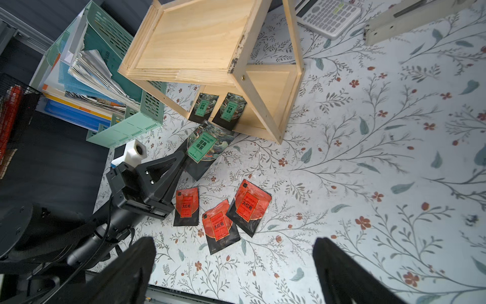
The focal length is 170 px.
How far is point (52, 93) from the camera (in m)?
0.509
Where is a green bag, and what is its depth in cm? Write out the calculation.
Position in the image: (203, 147)
Opposite edges: (184, 168), (219, 127)
Size in pixels = √((219 - 184)² + (168 - 127)²) = 54 px
True size ≈ 8.6 cm
Distance = focal length · true size / size in pixels = 170 · 8.6 / 54 = 27.1 cm
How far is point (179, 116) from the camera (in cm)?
59.0
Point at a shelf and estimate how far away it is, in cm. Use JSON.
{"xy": [189, 44], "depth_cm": 28.9}
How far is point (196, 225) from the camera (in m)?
0.421
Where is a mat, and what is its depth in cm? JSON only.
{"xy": [367, 157], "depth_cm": 30.1}
